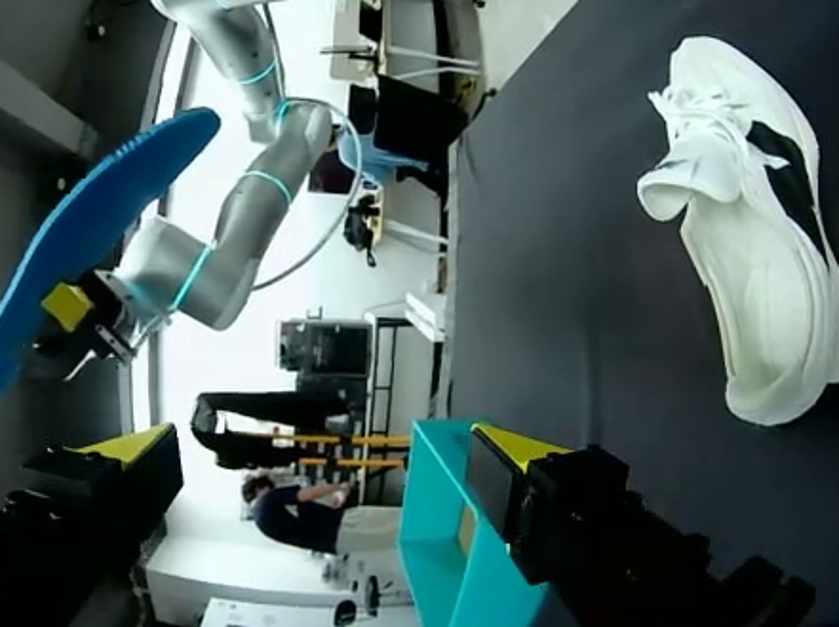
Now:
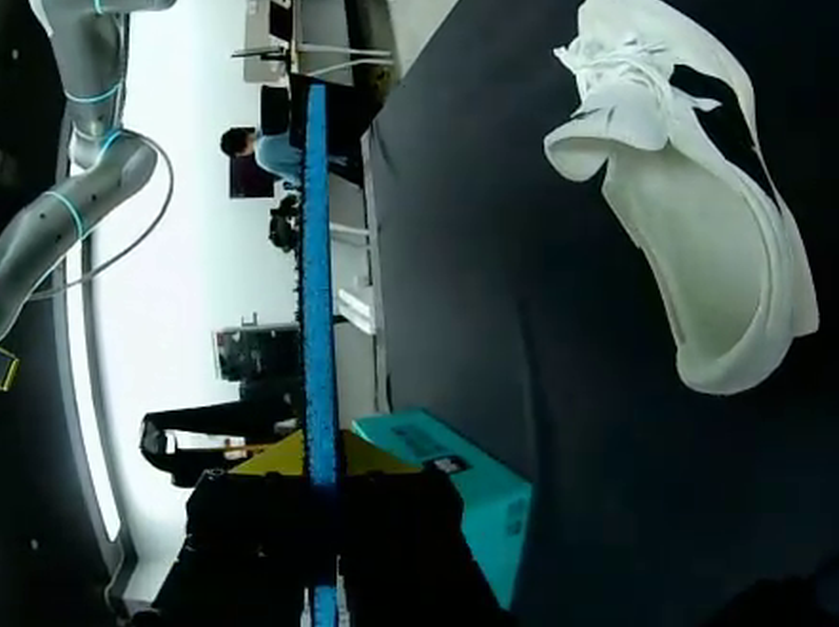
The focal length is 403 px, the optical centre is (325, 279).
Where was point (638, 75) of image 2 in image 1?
[721, 129]
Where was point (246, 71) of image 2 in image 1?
[333, 67]
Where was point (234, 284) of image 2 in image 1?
[302, 276]
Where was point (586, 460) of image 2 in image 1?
[631, 483]
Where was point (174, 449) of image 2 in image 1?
[223, 430]
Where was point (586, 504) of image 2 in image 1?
hidden
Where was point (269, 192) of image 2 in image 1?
[346, 190]
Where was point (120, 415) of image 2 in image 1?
[171, 390]
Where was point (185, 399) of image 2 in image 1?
[239, 383]
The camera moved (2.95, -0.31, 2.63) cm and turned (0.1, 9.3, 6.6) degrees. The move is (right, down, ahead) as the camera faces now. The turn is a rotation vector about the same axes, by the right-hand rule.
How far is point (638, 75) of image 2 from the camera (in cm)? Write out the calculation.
In image 1: (721, 129)
Lens distortion: too large to triangulate
Estimated depth ≈ 15.1 cm
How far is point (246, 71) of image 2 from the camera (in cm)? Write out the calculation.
In image 1: (333, 67)
Lens distortion: too large to triangulate
Estimated depth ≈ 314.3 cm
